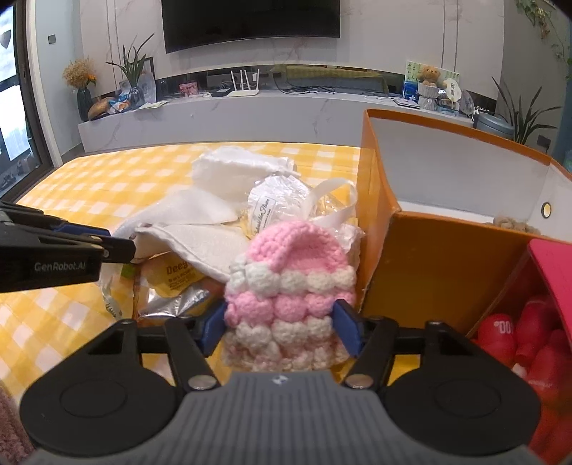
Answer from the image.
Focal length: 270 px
Question: Tell me which of pixel (x=97, y=250) and pixel (x=291, y=13) is more distant from the lens.
Answer: pixel (x=291, y=13)

Question: Tell me which of pixel (x=180, y=123) and pixel (x=462, y=101) is more distant from the lens.
Answer: pixel (x=180, y=123)

Question: Tell me which of pixel (x=458, y=299) and pixel (x=212, y=73) is more distant from the lens.
Answer: pixel (x=212, y=73)

Question: Check: pixel (x=126, y=294) nearer than 500 millimeters to camera?
Answer: yes

